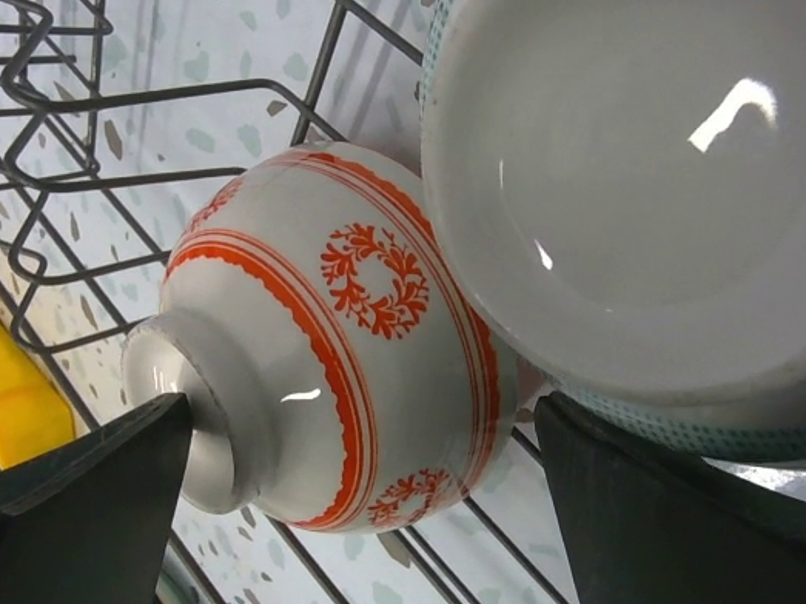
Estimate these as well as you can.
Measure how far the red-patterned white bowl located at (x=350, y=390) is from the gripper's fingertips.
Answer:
About 0.025 m
